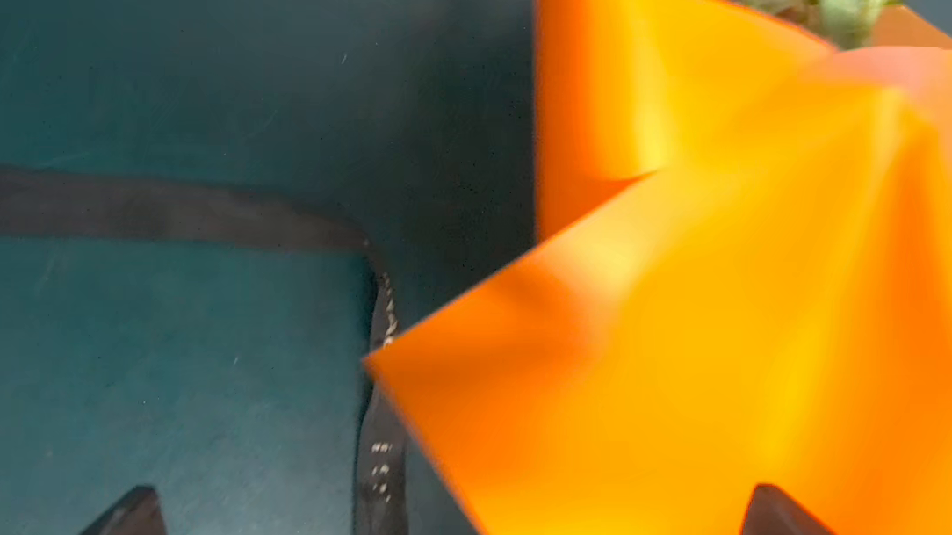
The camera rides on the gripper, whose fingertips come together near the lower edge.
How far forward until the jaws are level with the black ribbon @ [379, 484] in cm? 12.5 cm
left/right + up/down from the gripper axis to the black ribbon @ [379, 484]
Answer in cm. Left 3.0 cm, then down 14.6 cm
